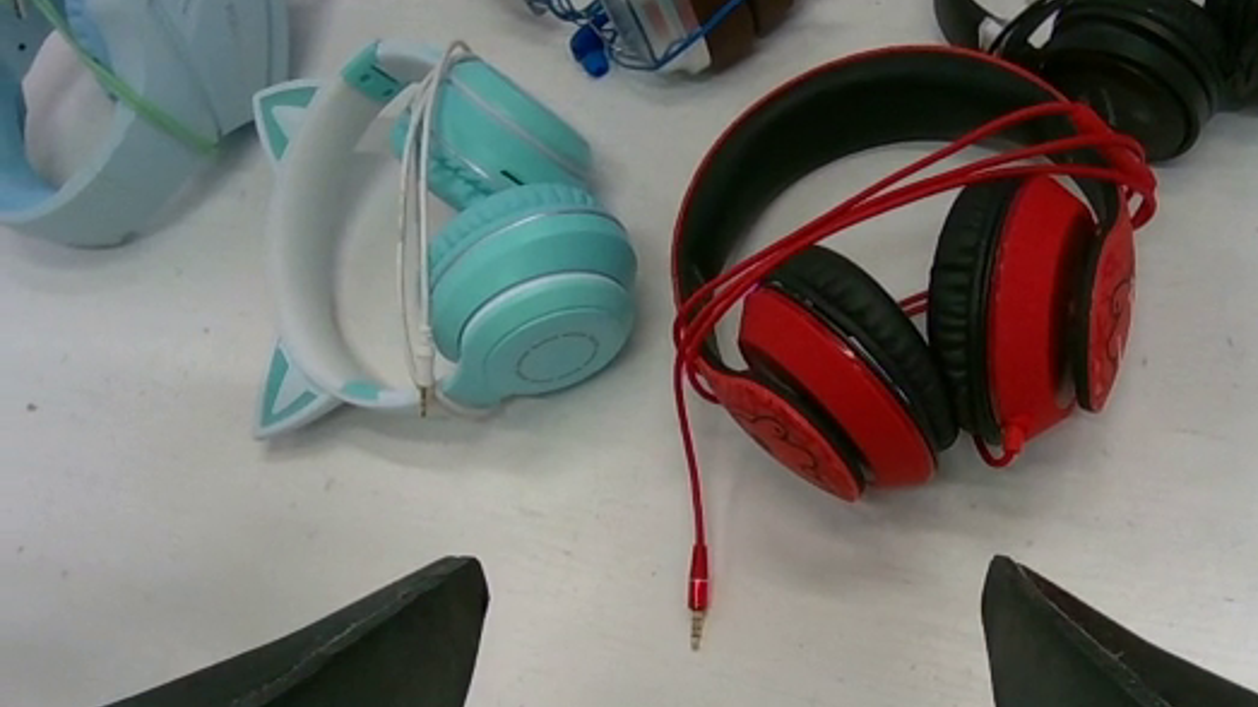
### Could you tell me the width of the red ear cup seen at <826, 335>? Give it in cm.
4

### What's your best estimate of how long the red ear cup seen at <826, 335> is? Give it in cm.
8

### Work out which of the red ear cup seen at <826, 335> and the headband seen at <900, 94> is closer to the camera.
red ear cup

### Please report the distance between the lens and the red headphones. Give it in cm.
28

